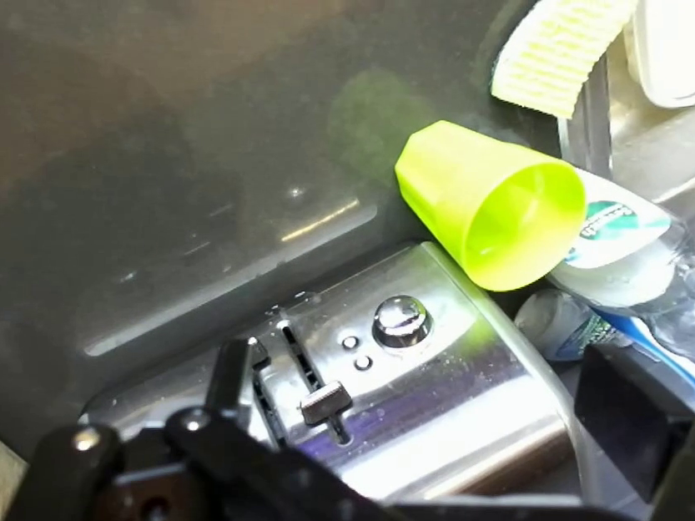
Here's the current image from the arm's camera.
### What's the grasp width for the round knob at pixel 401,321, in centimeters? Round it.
The round knob at pixel 401,321: about 4 cm.

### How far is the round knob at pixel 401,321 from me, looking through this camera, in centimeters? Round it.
I'd estimate 38 cm.

